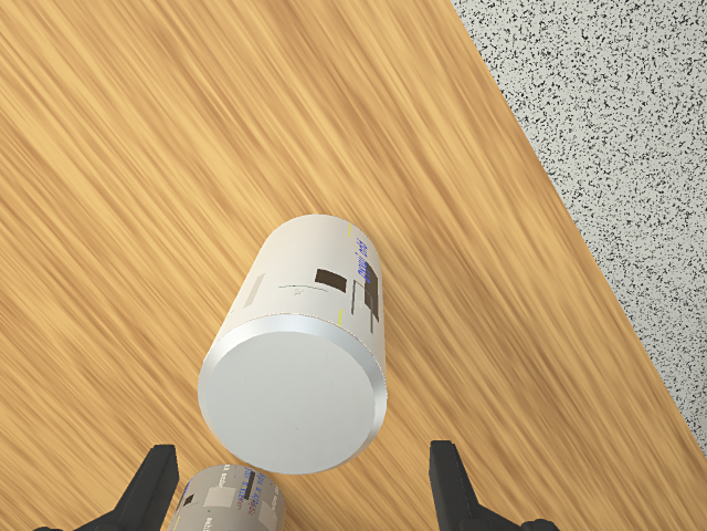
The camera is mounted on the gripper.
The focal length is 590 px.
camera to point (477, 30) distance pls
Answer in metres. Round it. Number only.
0.27
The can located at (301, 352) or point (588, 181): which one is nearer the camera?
can located at (301, 352)
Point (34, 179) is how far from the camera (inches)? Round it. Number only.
12
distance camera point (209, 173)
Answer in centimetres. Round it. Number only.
30
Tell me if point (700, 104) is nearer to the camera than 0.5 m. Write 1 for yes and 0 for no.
1
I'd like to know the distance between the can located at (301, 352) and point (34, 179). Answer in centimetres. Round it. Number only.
19
